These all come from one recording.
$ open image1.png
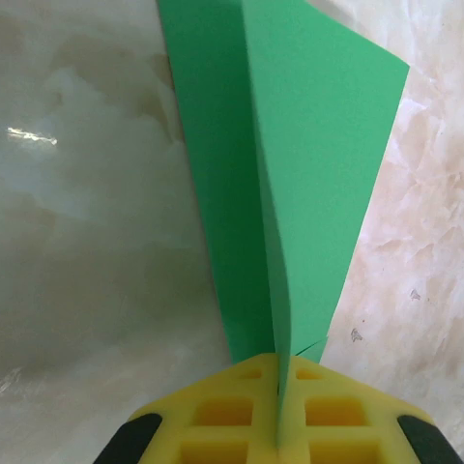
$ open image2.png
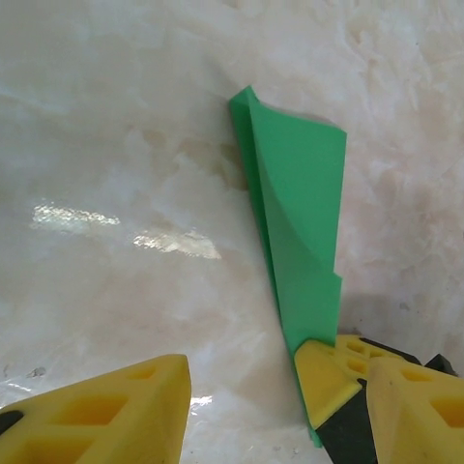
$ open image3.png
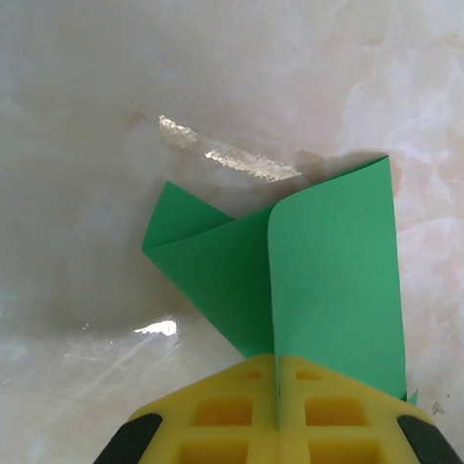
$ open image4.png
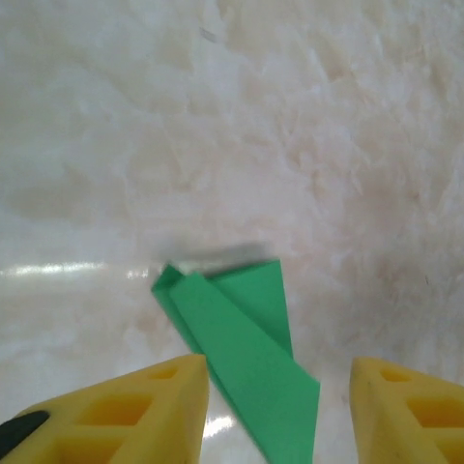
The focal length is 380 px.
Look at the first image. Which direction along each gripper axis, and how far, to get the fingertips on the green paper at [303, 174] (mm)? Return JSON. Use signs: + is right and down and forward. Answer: {"right_mm": 8, "down_mm": -34, "forward_mm": 56}
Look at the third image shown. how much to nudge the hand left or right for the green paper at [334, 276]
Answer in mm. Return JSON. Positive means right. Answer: {"right_mm": 17}
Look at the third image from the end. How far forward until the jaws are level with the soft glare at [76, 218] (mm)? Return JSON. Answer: {"value_mm": 64}
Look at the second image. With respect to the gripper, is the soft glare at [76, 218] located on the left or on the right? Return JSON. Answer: {"value": "left"}
